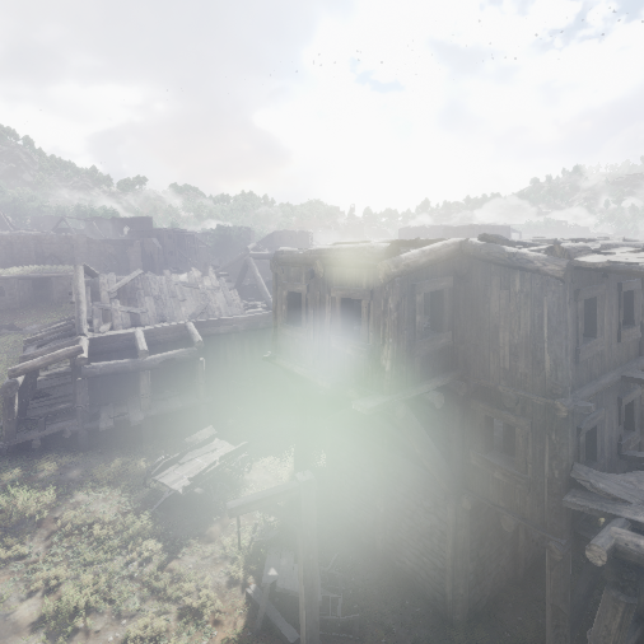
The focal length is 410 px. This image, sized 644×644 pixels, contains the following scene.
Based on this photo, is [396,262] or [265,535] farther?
[265,535]

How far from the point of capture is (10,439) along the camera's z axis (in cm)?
1614

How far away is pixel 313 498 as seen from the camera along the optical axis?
749cm

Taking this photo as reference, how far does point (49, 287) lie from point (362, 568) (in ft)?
124

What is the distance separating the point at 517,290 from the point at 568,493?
13.0 feet

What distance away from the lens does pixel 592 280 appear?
8.22 metres

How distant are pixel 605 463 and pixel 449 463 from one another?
11.4 feet

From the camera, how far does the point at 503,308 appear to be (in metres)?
8.43

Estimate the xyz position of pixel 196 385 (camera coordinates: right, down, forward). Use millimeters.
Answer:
(-5606, 2782, 18911)

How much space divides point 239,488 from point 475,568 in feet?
26.2

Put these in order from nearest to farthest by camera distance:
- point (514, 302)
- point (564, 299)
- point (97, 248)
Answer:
1. point (564, 299)
2. point (514, 302)
3. point (97, 248)

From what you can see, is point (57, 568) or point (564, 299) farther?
point (57, 568)

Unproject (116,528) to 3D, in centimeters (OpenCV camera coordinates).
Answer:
(-613, 616, 1300)

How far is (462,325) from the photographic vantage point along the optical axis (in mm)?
9249

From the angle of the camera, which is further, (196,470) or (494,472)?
(196,470)

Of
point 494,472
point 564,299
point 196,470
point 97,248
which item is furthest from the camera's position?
point 97,248

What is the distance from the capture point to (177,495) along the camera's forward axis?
46.5 feet

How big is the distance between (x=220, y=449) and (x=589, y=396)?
12.5 meters

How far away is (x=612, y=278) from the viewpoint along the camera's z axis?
29.2ft

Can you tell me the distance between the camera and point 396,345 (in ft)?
26.4

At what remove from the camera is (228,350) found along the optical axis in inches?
849

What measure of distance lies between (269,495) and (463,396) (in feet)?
16.2

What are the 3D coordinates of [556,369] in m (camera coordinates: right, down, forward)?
(4.52, 0.90, 7.67)
